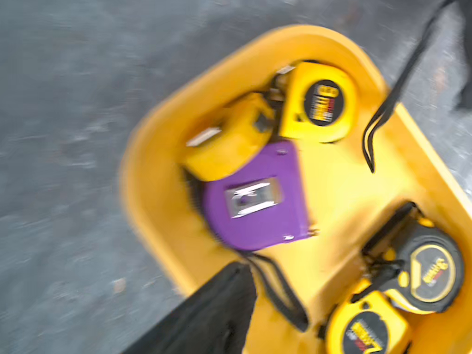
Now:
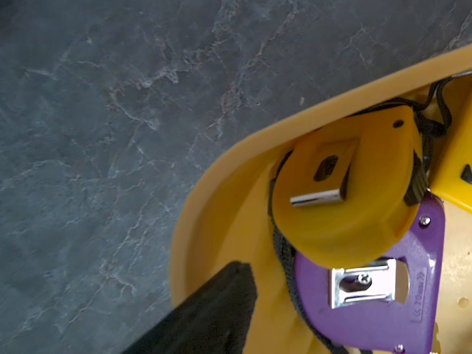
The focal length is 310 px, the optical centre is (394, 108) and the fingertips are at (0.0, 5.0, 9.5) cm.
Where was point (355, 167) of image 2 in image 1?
[226, 118]
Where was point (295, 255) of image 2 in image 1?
[202, 186]
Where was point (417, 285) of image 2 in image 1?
[289, 191]
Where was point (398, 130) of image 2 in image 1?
[250, 101]
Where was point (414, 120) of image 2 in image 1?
[262, 97]
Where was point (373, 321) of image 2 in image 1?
[265, 223]
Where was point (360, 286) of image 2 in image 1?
[250, 201]
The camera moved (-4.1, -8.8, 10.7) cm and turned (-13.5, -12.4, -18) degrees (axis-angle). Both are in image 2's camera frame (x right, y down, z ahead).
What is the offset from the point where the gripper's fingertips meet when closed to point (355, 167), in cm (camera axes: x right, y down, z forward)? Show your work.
Match in image 1: (226, 118)
Lens distortion: small
With the camera's turn undone = (226, 118) rotated by (13.5, 12.4, 18) degrees = (315, 7)
Shift in y = 7 - 167 = -160 px
Pixels from centre = 7 - 108 = -101 px
Depth = (focal length * move down - pixels from centre * move ahead) / shift = (310 * (-8.8) - (-101) * 10.7) / (-160) = (-2728 - (-1080.7)) / (-160) = -1647.3 / (-160) = 10.3 cm
Right of the camera: about -1.3 cm
Down from the camera: about 1.8 cm
From the fingertips = (right, down, depth) - fingertips = (-1.3, 1.8, 10.3) - (0.0, 5.0, 9.5) = (-1.3, -3.2, 0.8) cm
Would the fingertips close on that exact spot? no
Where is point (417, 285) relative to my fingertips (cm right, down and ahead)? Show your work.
Match in image 1: (289, 191)
Lens distortion: small
With the camera's turn undone = (289, 191) rotated by (13.5, 12.4, 18) degrees = (353, 91)
Shift in y = 91 - 285 = -194 px
Pixels from centre = 91 - 108 = -17 px
Depth = (focal length * move down - pixels from centre * move ahead) / shift = (310 * (-8.8) - (-17) * 10.7) / (-194) = (-2728 - (-181.9)) / (-194) = -2546.1 / (-194) = 13.1 cm
Right of the camera: about 1.0 cm
Down from the camera: about 7.0 cm
From the fingertips = (right, down, depth) - fingertips = (1.0, 7.0, 13.1) - (0.0, 5.0, 9.5) = (1.0, 2.0, 3.6) cm
Would the fingertips close on that exact spot? no
